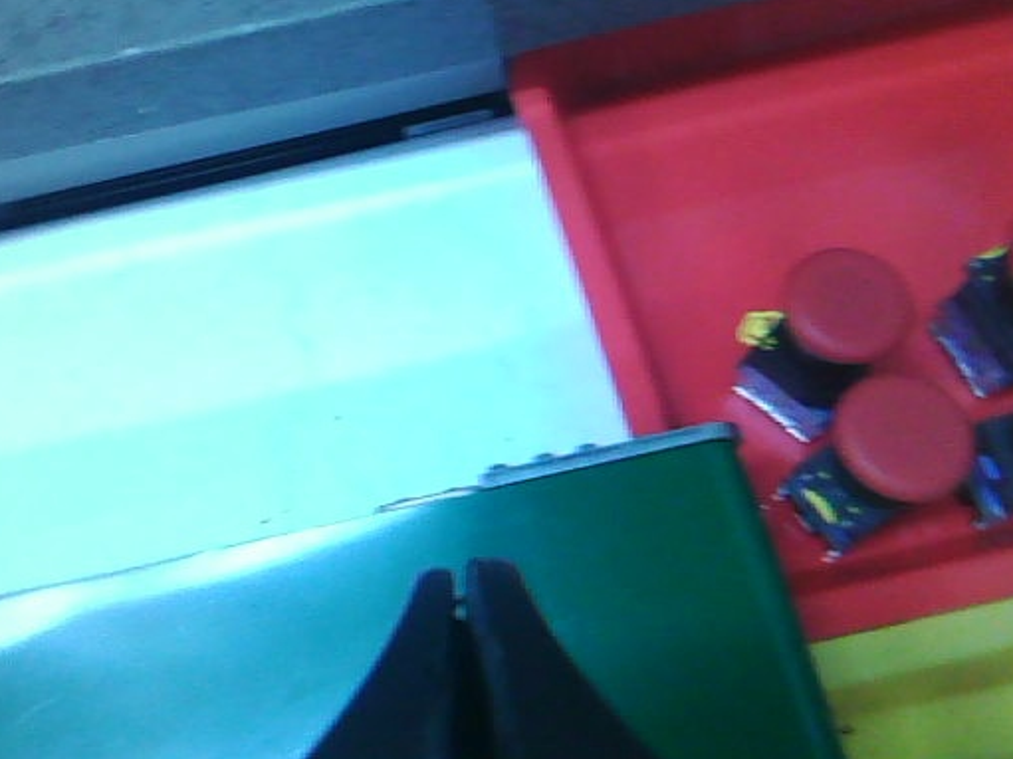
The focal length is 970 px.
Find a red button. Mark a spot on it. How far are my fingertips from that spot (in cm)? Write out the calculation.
Where the fingertips would meet: at (480, 643), depth ≈ 11.7 cm
Red button: at (900, 433), depth ≈ 27.9 cm
Ahead = object depth - fingertip depth = 27.9 - 11.7 = 16.2 cm
Right of the fingertips ≈ 12.3 cm
Down from the fingertips ≈ -1.6 cm
Straight-line distance = √(ahead² + right² + down²) = √(16.2² + 12.3² + (-1.6)²) = 20.4 cm
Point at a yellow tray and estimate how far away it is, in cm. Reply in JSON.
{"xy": [980, 686], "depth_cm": 31.9}
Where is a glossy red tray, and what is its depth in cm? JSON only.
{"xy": [900, 145], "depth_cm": 39.7}
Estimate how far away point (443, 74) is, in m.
0.382
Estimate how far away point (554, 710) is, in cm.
8.0
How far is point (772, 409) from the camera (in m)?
0.350
